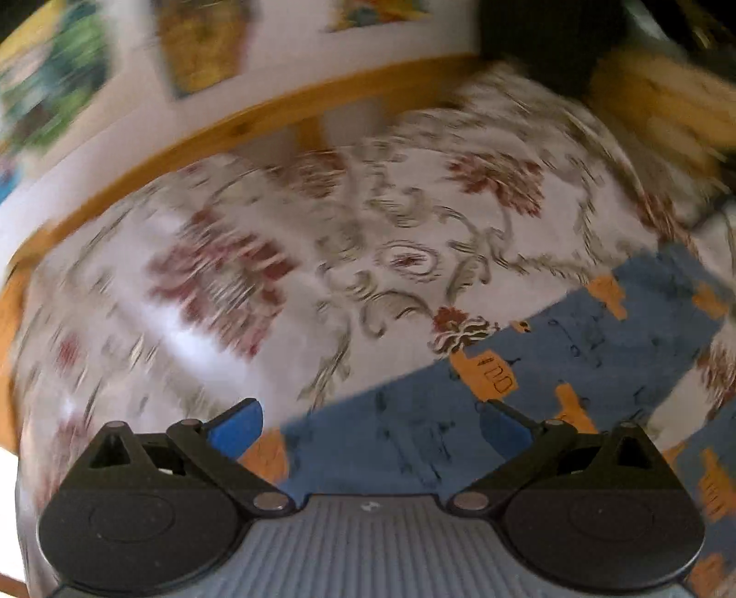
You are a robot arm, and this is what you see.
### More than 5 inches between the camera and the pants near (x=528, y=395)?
Yes

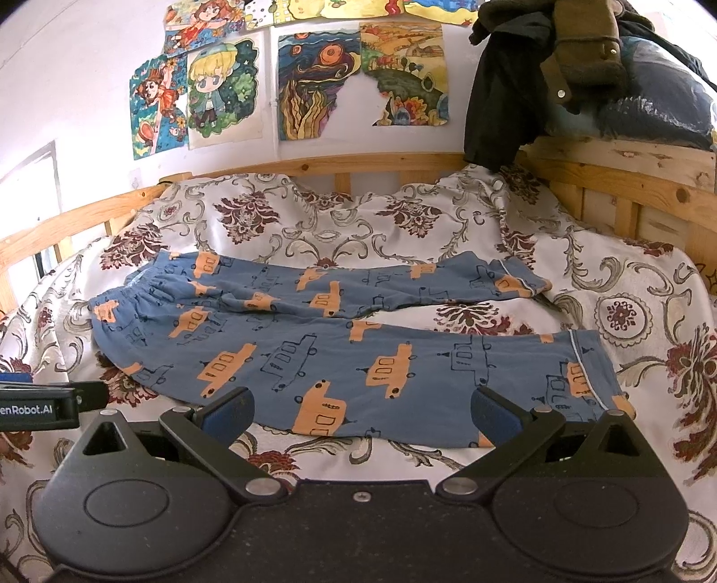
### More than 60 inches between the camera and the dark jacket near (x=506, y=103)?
No

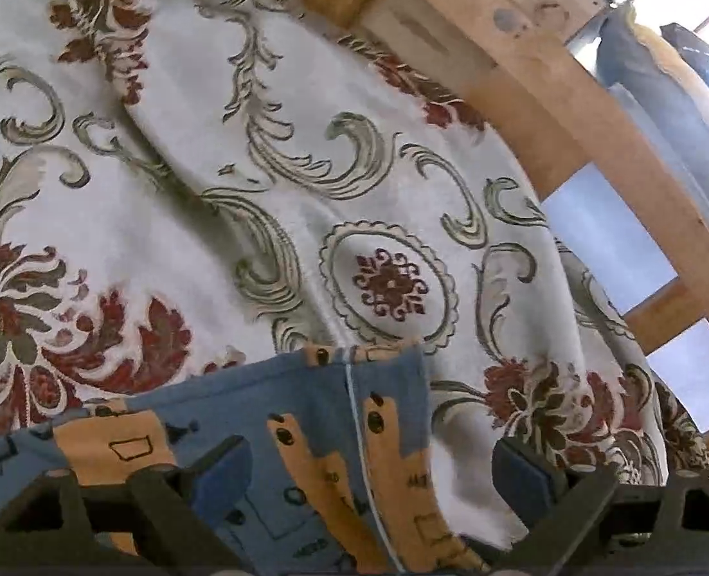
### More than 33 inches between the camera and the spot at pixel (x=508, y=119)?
No

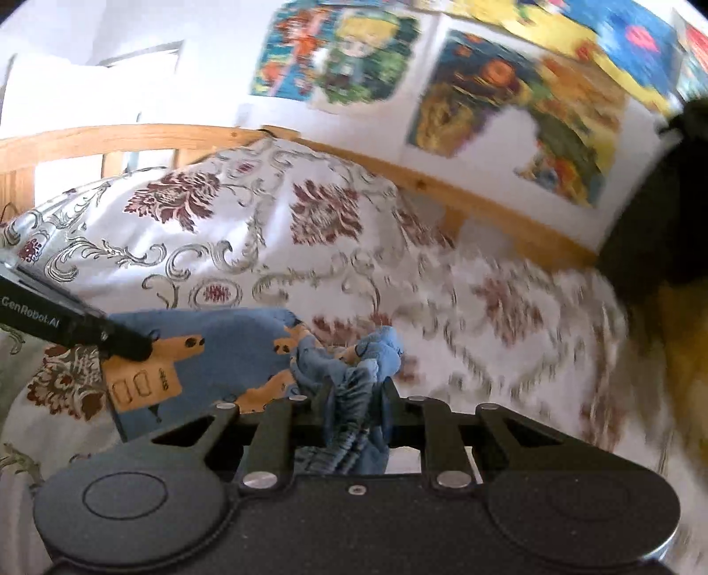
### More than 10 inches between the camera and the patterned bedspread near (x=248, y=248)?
Yes

